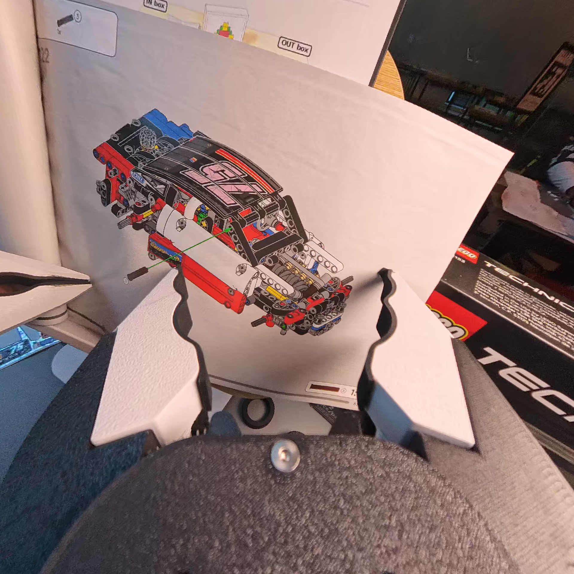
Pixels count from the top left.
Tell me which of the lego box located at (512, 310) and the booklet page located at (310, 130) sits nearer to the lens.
the booklet page
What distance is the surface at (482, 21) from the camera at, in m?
2.221 metres
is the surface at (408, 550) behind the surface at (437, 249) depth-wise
no
